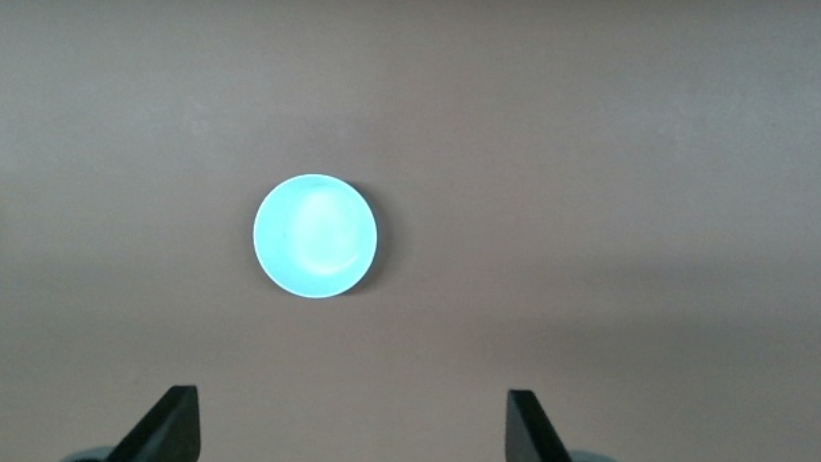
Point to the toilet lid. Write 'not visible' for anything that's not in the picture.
not visible
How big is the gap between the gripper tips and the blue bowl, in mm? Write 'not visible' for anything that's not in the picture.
About 387 mm.
